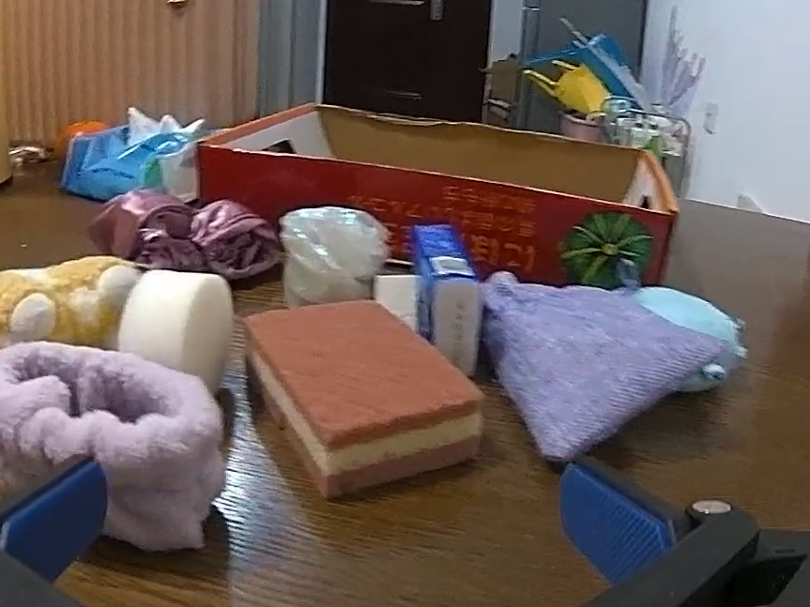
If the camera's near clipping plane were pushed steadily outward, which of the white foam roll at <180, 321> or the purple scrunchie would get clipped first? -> the white foam roll
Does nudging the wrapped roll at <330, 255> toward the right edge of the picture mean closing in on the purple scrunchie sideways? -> no
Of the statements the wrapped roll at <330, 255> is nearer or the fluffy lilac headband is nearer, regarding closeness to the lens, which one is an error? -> the wrapped roll is nearer
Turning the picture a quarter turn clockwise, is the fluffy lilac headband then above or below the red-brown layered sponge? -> above
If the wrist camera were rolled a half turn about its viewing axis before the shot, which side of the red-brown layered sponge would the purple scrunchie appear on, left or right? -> right
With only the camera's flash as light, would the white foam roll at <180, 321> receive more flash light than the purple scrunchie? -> yes
